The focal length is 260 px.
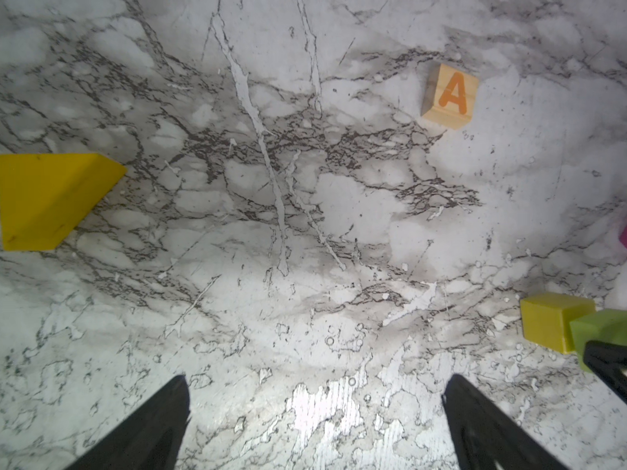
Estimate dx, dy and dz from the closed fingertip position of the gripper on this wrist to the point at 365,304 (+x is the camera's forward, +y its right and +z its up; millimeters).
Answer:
(87, 36, 8)

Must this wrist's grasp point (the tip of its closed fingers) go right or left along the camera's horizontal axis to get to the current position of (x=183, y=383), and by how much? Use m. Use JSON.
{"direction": "left", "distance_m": 0.045}

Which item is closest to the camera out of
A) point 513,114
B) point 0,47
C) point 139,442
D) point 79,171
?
point 139,442

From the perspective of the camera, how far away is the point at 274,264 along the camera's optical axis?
0.169m

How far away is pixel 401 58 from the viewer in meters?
0.189

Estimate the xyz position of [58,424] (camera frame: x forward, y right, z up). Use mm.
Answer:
(146, -144, -100)

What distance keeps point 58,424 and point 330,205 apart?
0.197 m

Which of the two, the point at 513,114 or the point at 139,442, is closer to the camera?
the point at 139,442

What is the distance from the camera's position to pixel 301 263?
173 mm

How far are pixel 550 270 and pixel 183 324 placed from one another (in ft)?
0.895

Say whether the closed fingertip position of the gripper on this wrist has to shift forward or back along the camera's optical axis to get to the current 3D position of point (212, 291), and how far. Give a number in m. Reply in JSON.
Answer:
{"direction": "forward", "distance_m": 0.070}

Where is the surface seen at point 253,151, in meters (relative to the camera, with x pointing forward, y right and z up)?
(0.169, -0.038, 0.049)

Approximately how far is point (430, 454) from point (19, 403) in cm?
25.7

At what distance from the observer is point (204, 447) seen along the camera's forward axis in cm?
15.9

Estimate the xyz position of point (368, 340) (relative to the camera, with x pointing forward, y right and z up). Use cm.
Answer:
(17.9, 3.8, -6.8)

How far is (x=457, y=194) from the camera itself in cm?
19.4

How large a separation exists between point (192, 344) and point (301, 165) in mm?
126

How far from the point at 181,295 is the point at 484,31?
0.912 feet

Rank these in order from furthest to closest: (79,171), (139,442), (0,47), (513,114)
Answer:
(513,114) > (0,47) > (79,171) > (139,442)

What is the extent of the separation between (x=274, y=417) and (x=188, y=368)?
62 mm

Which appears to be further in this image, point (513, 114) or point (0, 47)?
point (513, 114)

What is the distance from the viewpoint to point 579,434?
209 millimetres

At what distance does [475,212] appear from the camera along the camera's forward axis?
0.196 m

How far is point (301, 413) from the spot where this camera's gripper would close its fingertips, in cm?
9.6

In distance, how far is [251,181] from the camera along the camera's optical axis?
16.8cm

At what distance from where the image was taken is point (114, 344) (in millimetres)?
152

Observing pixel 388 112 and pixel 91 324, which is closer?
pixel 91 324
